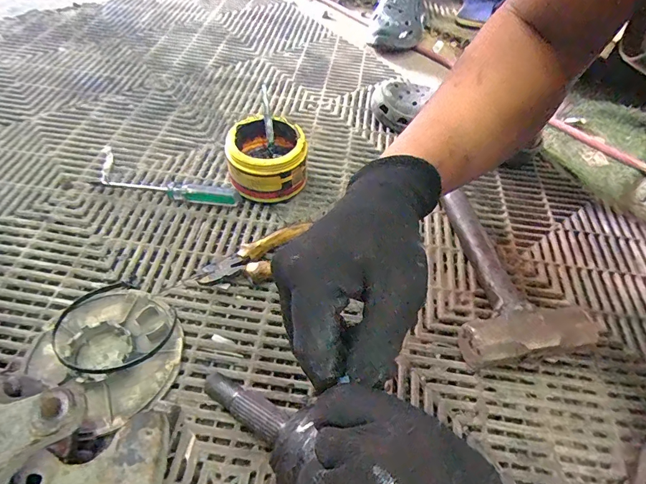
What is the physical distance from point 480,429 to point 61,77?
75.9cm

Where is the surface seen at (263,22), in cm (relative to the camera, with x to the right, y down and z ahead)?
(-12.6, -46.5, 81.9)

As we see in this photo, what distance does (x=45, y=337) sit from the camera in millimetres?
373

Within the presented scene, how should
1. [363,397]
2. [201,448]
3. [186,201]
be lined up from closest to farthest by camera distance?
[363,397]
[201,448]
[186,201]

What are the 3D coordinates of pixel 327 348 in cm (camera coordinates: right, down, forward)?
(0.2, 5.6, 20.4)

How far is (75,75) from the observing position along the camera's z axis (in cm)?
62.9

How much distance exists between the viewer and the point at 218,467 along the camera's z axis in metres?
0.326

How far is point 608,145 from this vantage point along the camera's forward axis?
64.7 centimetres

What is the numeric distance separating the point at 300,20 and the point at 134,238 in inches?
26.14

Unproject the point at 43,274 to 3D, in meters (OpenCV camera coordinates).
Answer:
(-0.301, 0.035, 0.417)

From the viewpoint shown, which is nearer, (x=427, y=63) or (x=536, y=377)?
(x=536, y=377)

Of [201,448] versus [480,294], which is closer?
[201,448]

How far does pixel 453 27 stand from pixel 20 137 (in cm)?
83.1

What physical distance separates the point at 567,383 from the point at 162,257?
17.79 inches

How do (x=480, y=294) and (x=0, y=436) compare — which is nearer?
(x=0, y=436)

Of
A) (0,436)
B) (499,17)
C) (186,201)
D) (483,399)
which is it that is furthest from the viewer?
(186,201)

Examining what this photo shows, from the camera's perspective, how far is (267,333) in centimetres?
40.3

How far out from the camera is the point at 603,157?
0.622 m

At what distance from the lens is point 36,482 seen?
0.241 meters

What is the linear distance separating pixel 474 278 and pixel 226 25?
0.712 metres

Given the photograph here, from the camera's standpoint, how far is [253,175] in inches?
18.39

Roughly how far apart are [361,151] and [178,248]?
30.1 cm

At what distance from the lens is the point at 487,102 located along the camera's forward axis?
10.80 inches
